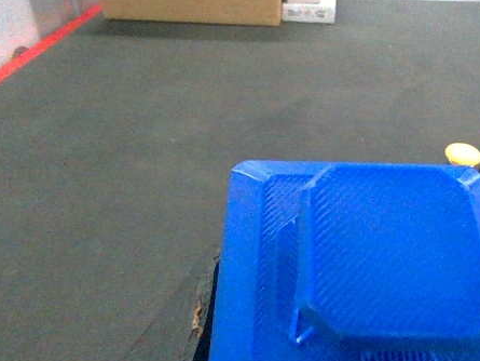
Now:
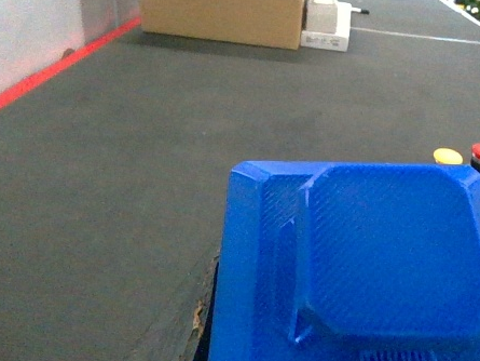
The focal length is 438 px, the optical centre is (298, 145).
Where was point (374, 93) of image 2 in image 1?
[368, 70]
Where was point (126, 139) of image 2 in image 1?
[83, 155]
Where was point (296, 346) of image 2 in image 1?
moved
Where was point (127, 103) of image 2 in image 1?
[86, 107]
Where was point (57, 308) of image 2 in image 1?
out of view
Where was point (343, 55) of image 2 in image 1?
[330, 28]
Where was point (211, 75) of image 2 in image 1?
[183, 64]
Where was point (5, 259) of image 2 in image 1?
out of view
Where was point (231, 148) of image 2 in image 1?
[206, 155]
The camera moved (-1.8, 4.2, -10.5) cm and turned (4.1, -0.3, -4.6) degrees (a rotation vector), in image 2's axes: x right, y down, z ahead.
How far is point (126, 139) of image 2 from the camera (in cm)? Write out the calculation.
Match in image 1: (83, 155)
Lens distortion: small
With the camera's turn undone = (83, 155) rotated by (-4.1, 0.3, 4.6) degrees = (84, 169)
Shift in x = 84 - 126 = -42 px
Pixels from centre = 84 - 298 = -214 px
Depth = (focal length × move right - pixels from centre × move ahead) / shift = (438 × (-1.8) - (-214) × (-10.5)) / (-42) = (-788.4 - 2247) / (-42) = -3035.4 / (-42) = 72.3 cm
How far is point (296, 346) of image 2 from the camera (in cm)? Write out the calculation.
Match in image 1: it moved, so can't triangulate
Depth ≈ 6.4 cm
